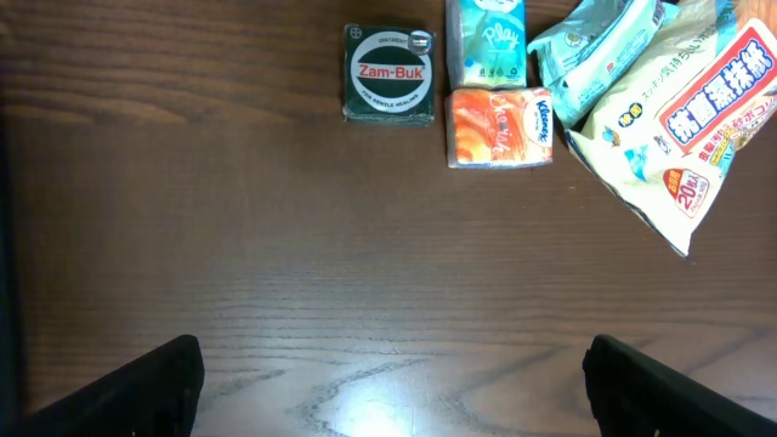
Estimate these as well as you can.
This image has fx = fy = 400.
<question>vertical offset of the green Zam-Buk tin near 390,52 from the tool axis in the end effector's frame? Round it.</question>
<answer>6 cm up.</answer>
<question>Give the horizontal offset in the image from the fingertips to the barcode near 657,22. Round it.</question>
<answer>19 cm right.</answer>
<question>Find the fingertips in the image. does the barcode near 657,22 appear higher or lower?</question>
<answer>Higher.</answer>
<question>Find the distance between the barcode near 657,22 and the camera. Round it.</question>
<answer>About 28 cm.</answer>
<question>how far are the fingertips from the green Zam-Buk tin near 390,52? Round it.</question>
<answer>About 23 cm.</answer>
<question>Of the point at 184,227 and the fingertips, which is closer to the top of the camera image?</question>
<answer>The point at 184,227.</answer>
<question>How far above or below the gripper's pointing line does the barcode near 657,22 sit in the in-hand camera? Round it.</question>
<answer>8 cm up.</answer>
